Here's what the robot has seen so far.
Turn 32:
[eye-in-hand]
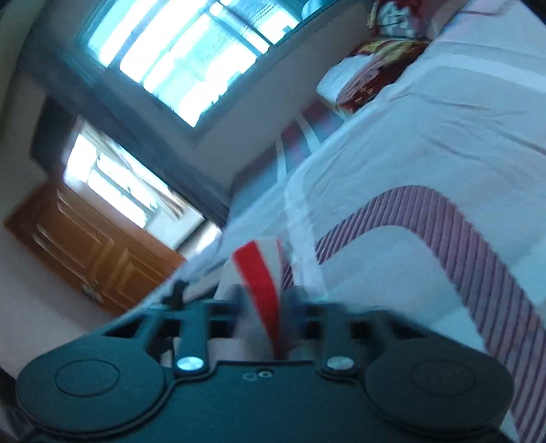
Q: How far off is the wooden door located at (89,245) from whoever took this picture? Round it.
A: 6 feet
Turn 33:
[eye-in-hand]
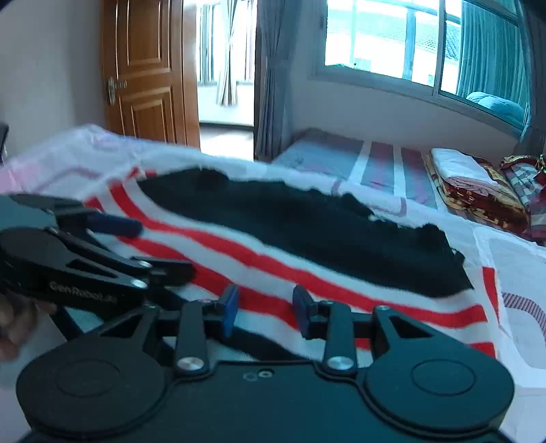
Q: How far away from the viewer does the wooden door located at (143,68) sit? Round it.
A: 5 feet
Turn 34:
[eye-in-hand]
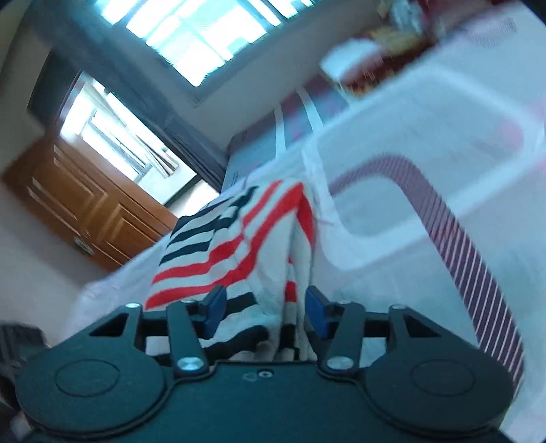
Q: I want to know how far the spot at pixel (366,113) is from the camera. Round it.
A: 1 foot
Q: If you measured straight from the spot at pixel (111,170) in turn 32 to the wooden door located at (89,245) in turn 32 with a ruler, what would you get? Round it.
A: 7 feet
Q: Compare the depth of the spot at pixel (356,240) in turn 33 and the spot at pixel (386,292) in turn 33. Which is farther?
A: the spot at pixel (356,240) in turn 33
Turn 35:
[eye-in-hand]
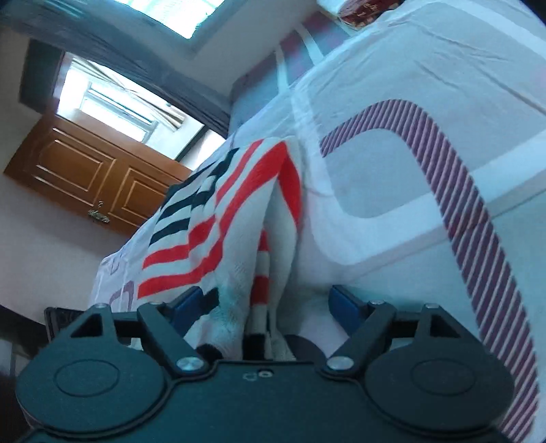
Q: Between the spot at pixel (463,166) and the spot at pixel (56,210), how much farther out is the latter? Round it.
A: 5 feet
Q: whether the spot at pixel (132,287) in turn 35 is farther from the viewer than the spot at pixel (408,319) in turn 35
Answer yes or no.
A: yes
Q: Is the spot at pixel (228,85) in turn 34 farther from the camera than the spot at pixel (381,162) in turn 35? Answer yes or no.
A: yes
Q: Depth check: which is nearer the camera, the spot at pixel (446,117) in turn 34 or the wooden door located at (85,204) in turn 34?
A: the spot at pixel (446,117) in turn 34
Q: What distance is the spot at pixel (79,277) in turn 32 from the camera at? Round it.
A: 5 feet
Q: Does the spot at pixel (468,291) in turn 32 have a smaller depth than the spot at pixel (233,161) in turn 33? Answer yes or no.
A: yes
